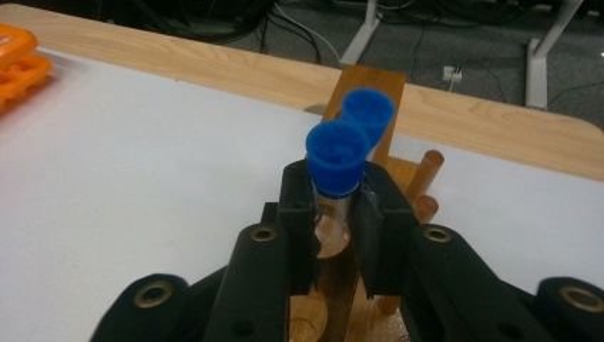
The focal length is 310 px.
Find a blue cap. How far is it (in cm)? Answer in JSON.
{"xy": [336, 138], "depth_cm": 7.4}
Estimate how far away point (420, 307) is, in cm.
6.8
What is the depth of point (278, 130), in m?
0.265
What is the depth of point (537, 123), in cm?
29.1
